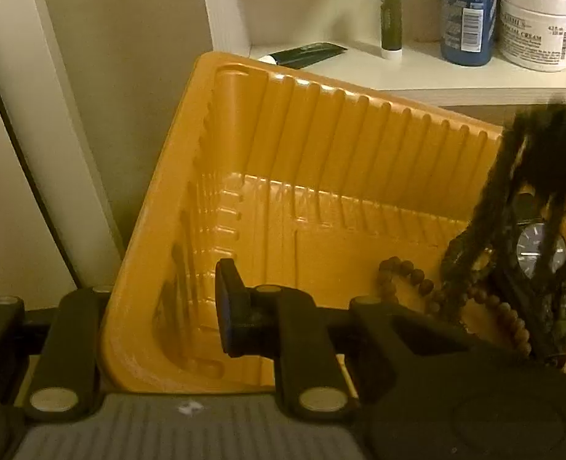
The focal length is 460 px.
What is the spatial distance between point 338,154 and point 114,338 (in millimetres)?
200

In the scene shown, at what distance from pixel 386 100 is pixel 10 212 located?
32.9 centimetres

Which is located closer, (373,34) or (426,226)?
(426,226)

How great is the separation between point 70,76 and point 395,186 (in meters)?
0.300

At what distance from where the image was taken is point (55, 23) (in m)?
0.332

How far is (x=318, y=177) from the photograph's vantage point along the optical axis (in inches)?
10.77

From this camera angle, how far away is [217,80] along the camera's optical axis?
23.0 cm

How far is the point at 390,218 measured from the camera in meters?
0.278

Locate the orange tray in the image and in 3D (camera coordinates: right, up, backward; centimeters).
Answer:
(262, 112), at (-1.1, 6.5, -24.9)

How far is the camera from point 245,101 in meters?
0.245

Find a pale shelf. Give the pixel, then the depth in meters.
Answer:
(508, 87), 0.280 meters

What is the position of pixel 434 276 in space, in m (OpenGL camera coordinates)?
(0.085, -0.028, -0.245)

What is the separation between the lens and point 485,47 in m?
0.294

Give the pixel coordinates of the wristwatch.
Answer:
(533, 250)

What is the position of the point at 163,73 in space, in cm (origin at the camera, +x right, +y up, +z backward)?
(-10.4, 13.8, -38.0)

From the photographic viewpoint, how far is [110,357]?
87 millimetres

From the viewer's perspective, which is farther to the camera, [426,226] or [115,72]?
[115,72]

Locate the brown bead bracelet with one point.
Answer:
[406, 271]

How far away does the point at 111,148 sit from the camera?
0.427 meters

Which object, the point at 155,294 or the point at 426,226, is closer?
the point at 155,294

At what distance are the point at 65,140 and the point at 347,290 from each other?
286mm
